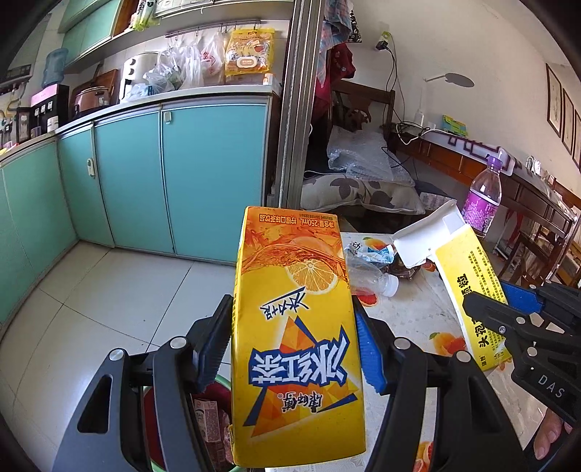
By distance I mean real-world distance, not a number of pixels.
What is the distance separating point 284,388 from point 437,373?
0.191 feet

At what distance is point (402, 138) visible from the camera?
0.873 m

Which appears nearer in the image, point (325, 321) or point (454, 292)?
point (325, 321)

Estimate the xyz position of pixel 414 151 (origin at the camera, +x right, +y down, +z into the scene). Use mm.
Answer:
(544, -411, 815)

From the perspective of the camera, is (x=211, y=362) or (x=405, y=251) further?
(x=405, y=251)

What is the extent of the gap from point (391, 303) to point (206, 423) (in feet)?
1.542

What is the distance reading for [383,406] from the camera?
0.550 feet

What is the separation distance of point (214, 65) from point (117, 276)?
1182 millimetres

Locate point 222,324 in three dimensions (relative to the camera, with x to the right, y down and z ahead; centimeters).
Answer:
(-3.0, 3.4, 8.8)

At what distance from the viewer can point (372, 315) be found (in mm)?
275

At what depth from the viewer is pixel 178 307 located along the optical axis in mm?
765

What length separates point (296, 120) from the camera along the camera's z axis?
45.8 centimetres

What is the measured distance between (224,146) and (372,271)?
2.161 ft

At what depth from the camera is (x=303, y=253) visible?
4.45 inches

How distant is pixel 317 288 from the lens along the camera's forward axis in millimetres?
102

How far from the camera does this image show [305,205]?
0.751m

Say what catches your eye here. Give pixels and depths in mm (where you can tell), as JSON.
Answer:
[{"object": "clear empty bottle", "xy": [370, 278]}, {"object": "orange-yellow iced tea carton", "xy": [296, 334], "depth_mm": 87}, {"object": "green-rimmed trash bin", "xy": [218, 385]}]

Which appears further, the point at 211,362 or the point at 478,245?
the point at 478,245
